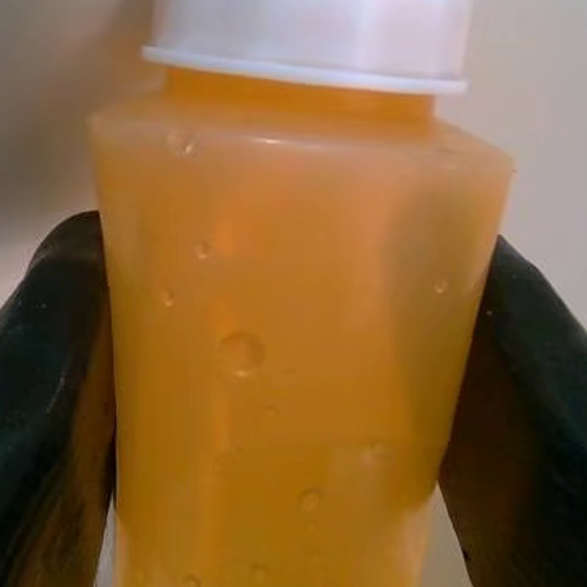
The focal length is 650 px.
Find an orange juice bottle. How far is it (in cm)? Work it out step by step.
Pixel: (299, 306)
Edges: (109, 277), (484, 277)
Size in the image = 484 - 109 = 375 px
Real size: about 3.9 cm
Distance from the camera = focal length * real size / size in the image = 650 * 3.9 / 375 = 6.8 cm
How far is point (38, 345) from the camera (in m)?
0.063
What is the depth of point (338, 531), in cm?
7.0
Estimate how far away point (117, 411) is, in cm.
7.1
